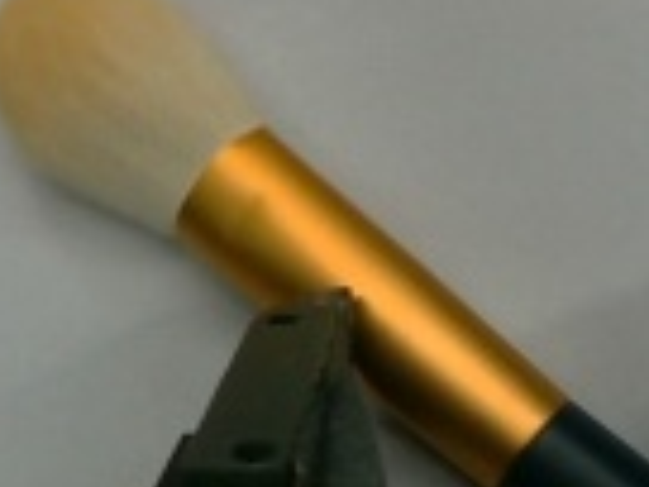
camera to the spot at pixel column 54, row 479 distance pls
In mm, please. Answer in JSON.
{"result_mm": 117}
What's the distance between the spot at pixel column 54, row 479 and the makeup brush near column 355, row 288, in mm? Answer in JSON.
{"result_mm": 43}
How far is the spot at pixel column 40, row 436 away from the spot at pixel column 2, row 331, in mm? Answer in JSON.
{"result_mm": 14}
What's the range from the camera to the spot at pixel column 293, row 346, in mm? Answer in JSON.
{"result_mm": 87}
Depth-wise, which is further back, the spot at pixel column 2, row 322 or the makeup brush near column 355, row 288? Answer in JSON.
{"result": "spot at pixel column 2, row 322"}
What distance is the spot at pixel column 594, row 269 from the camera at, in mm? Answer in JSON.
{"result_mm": 120}
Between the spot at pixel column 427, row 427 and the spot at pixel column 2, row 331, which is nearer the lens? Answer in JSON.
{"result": "spot at pixel column 427, row 427"}
